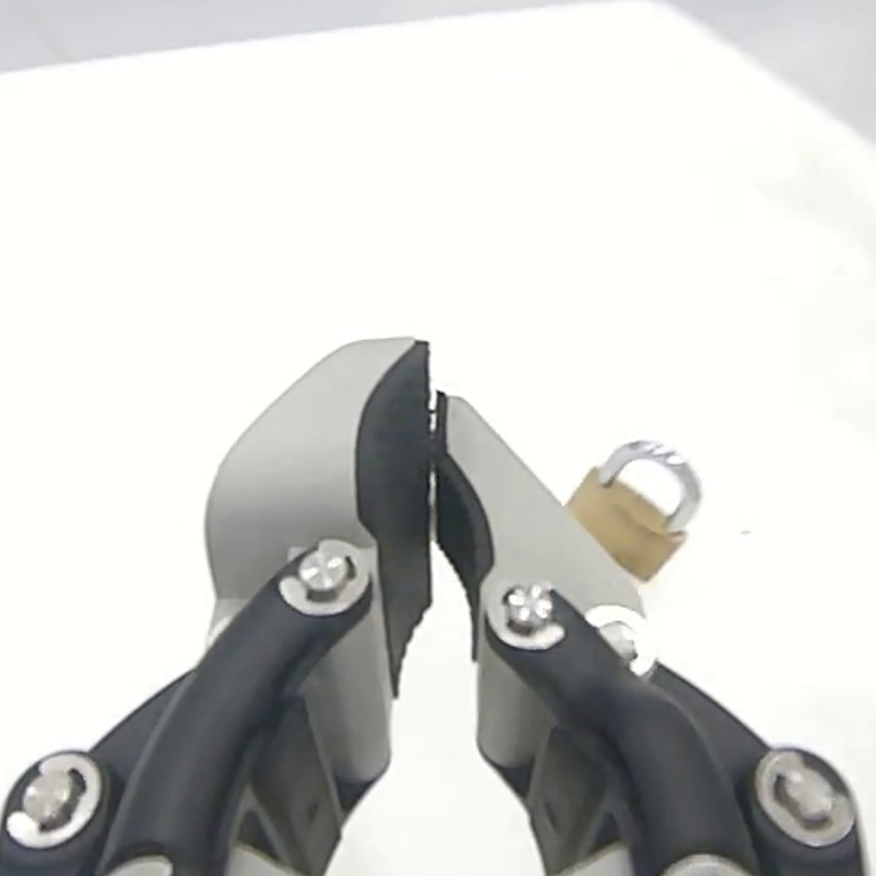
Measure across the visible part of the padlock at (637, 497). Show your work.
Real size ≈ 4.4 cm
Opposite edges: (601, 461), (684, 543)
Size in pixels = sqrt((684 - 601)^2 + (543 - 461)^2) = 117 px
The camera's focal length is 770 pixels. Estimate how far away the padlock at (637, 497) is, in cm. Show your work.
Distance = focal length * real size / size in pixels = 770 * 4.4 / 117 = 29.0 cm
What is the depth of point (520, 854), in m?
0.24
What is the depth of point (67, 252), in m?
0.35
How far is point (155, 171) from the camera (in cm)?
39.9
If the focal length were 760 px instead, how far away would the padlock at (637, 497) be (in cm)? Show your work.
Distance = focal length * real size / size in pixels = 760 * 4.4 / 117 = 28.6 cm
